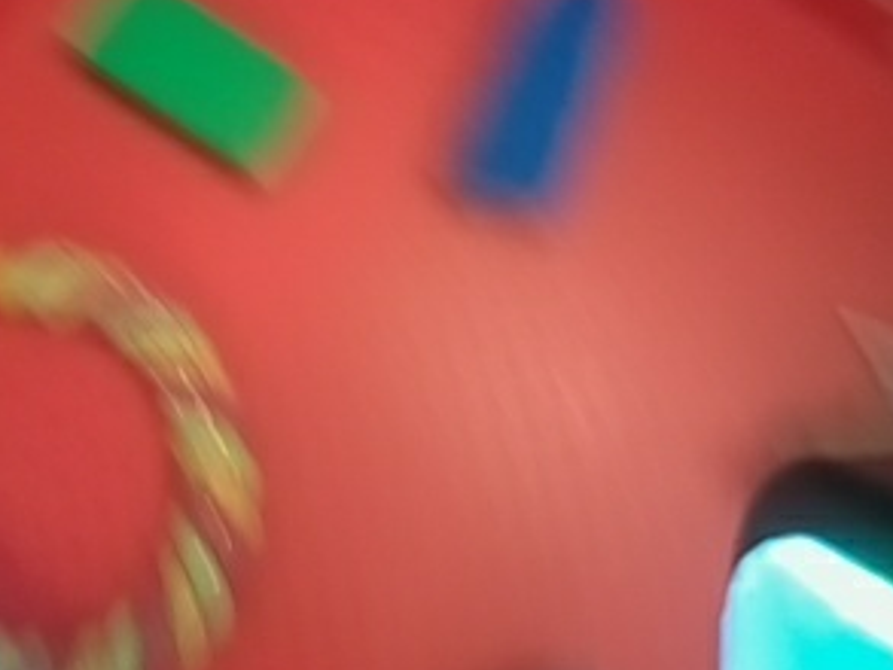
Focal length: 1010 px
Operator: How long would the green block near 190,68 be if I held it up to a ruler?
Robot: 6.3 centimetres
